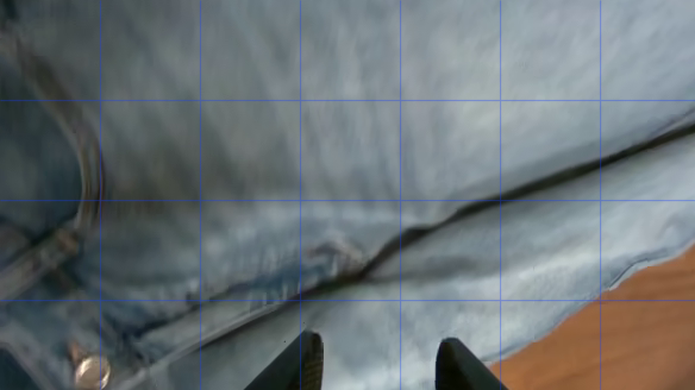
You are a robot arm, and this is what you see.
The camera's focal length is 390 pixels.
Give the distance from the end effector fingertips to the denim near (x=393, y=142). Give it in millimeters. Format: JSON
{"result_mm": 170}
